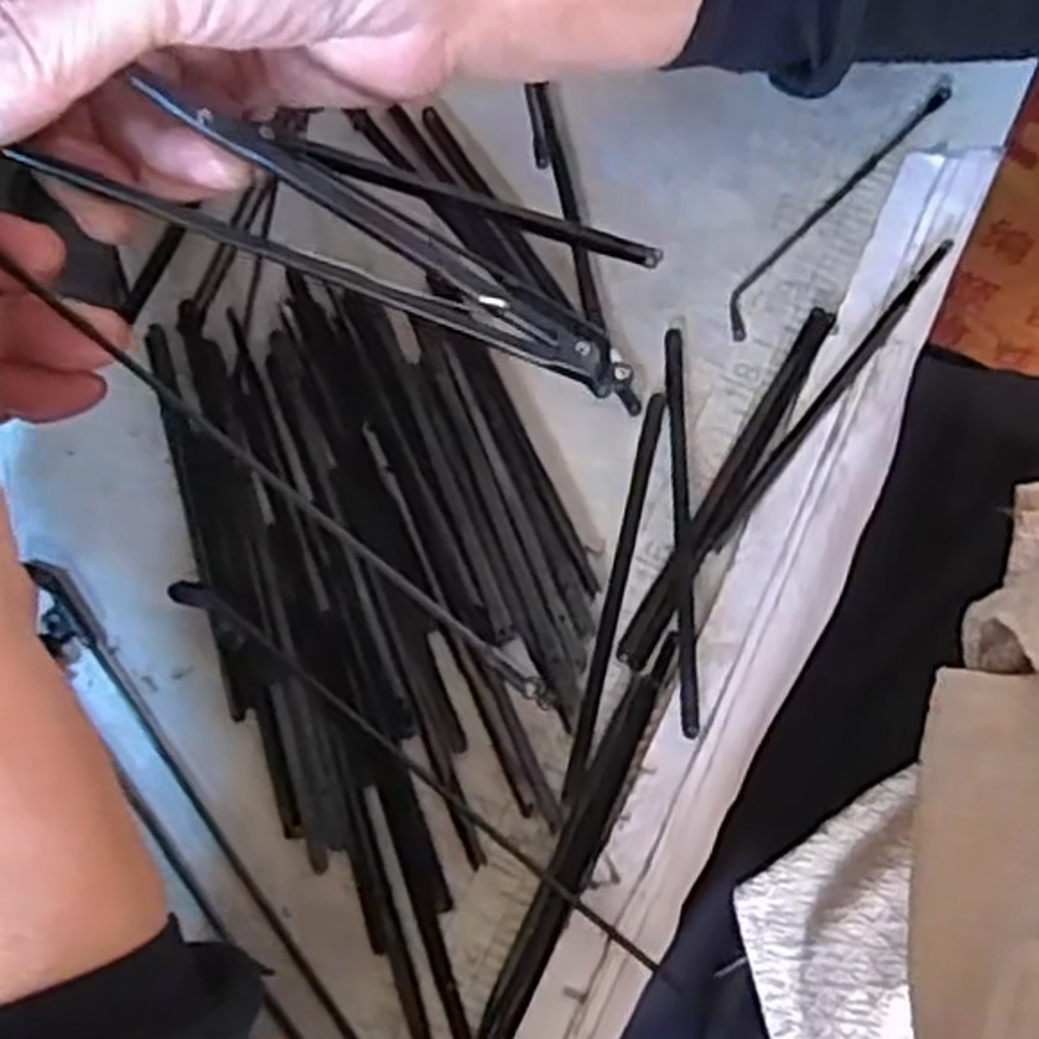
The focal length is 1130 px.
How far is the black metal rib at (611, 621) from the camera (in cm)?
26.5
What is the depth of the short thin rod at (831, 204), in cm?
28.5
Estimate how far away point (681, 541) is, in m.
0.263
